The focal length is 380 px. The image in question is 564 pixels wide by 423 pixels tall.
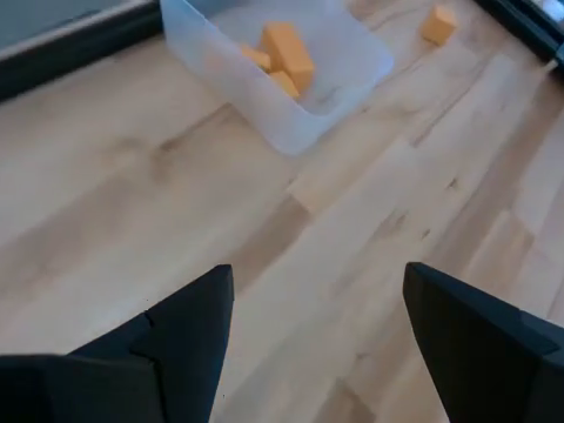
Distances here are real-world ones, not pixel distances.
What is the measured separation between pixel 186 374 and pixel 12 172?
0.877 feet

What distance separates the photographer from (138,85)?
32.8cm

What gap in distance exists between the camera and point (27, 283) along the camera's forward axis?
241 millimetres

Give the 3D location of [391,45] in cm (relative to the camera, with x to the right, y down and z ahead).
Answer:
(13.3, -20.1, 46.1)

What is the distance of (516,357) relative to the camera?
0.06 metres

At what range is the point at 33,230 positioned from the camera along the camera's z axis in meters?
0.26

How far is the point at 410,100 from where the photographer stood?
428mm

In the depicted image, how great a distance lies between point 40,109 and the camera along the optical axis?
11.49 inches

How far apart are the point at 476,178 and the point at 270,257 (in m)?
0.25

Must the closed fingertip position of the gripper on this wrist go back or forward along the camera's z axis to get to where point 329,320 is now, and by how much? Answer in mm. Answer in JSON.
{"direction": "forward", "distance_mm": 182}

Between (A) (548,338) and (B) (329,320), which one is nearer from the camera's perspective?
(A) (548,338)

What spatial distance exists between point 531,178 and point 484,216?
104 mm

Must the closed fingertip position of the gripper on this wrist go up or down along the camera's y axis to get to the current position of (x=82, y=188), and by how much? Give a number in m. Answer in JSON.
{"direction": "up", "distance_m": 0.037}

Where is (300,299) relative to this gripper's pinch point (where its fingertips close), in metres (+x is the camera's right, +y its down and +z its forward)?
(0.003, 0.047, 0.183)

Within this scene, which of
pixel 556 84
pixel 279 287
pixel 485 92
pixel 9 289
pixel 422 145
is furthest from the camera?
pixel 556 84

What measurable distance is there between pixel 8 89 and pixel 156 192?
133mm

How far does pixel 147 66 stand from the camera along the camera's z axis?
339mm

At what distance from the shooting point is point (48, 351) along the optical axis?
229 mm

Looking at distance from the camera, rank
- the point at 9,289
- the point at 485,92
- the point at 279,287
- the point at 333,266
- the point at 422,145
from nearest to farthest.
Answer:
the point at 9,289 → the point at 279,287 → the point at 333,266 → the point at 422,145 → the point at 485,92

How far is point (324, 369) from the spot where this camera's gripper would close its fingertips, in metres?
0.19

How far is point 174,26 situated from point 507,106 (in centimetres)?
40.9

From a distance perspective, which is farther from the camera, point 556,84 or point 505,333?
point 556,84

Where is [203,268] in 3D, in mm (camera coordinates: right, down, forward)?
(-57, 42, 279)

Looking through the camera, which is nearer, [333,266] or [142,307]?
[142,307]

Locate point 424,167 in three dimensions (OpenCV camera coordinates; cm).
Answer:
(14.7, -4.5, 39.1)

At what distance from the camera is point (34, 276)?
244mm

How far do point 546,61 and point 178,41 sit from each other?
0.53 m
